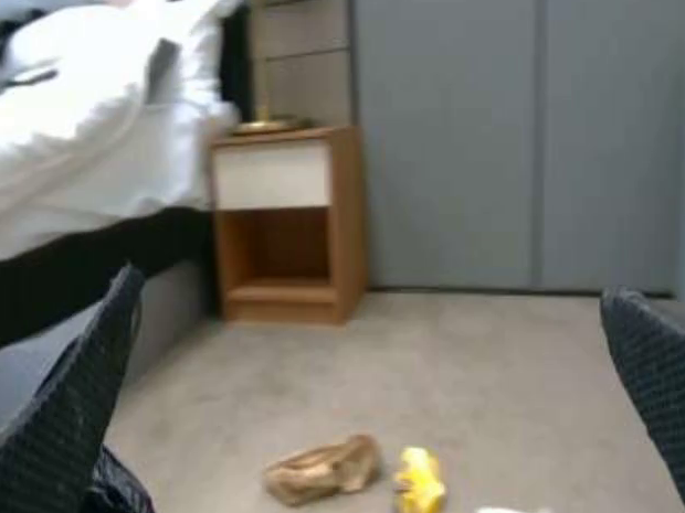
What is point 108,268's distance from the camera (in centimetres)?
128.6

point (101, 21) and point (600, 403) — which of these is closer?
point (600, 403)

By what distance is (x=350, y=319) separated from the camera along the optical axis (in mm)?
1638

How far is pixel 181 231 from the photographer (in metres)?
1.592

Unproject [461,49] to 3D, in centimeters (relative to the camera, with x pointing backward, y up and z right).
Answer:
(-166.1, 46.1, 35.3)

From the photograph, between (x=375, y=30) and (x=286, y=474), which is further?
(x=375, y=30)

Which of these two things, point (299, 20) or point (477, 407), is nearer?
point (477, 407)

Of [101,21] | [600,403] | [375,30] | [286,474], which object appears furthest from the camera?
[375,30]

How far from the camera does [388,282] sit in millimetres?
1851

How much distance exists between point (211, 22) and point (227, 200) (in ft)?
1.439

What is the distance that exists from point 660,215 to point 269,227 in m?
1.205

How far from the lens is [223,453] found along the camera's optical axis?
3.345 feet

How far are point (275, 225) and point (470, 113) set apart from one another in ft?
2.249

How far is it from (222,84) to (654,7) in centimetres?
130.9

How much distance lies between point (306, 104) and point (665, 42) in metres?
1.044

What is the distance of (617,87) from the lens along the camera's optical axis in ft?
5.136

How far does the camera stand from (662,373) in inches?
4.01

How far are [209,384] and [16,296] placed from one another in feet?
1.467

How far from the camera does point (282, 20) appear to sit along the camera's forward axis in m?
1.778

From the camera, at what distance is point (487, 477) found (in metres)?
0.901

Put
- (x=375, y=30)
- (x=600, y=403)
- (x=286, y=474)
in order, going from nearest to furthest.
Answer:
(x=286, y=474), (x=600, y=403), (x=375, y=30)

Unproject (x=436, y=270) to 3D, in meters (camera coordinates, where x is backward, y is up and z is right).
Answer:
(-1.805, -0.040, 0.311)

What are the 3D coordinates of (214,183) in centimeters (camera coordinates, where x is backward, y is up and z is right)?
(-161.9, 15.9, -37.9)
